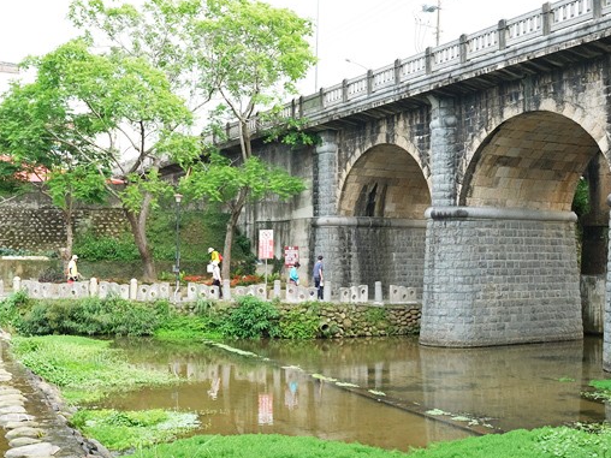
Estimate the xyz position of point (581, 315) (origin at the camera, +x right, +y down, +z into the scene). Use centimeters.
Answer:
(909, 285, 2782)

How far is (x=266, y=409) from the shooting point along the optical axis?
585 inches

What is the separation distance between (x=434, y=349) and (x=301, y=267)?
11082 mm

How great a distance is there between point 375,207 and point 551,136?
987 cm

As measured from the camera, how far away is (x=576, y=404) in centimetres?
1575

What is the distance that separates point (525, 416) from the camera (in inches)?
576

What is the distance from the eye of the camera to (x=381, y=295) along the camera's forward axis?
96.7ft

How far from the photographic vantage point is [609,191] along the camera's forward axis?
29.5 m

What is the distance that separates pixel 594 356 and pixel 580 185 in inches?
543

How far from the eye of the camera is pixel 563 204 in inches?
1075

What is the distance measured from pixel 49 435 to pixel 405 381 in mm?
9499

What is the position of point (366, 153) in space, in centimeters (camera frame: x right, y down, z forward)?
(220, -274, 3074)

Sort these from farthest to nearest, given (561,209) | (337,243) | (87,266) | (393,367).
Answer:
(87,266)
(337,243)
(561,209)
(393,367)

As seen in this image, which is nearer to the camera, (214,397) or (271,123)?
(214,397)

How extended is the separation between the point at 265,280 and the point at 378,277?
14.9 ft

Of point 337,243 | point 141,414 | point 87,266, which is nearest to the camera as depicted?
point 141,414

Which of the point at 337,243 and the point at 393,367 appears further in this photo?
the point at 337,243

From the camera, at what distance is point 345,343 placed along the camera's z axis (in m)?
26.4

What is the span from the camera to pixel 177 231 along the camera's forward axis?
37.1 meters

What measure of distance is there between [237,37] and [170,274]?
11099 millimetres

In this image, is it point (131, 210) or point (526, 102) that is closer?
point (526, 102)

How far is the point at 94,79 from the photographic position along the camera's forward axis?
101ft

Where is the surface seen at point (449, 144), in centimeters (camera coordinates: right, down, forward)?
(435, -255, 2564)
